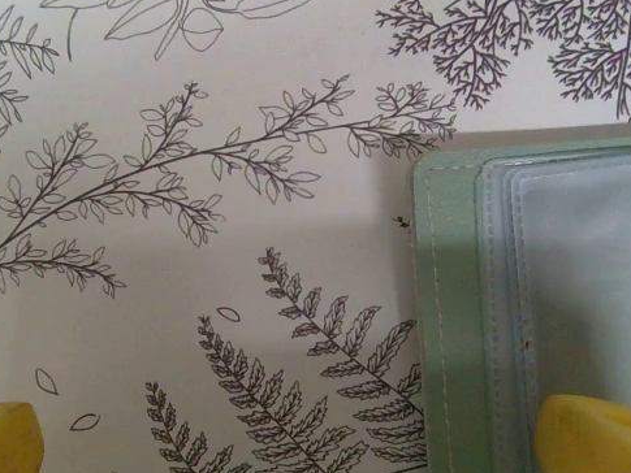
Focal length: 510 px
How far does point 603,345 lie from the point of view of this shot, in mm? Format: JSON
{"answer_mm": 104}
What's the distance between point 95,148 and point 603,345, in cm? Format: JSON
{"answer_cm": 11.3}
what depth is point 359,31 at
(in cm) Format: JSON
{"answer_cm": 11.0}
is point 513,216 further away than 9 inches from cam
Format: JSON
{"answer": false}
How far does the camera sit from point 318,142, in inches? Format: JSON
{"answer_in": 4.3}
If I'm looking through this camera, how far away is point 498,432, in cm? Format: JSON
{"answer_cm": 10.3}
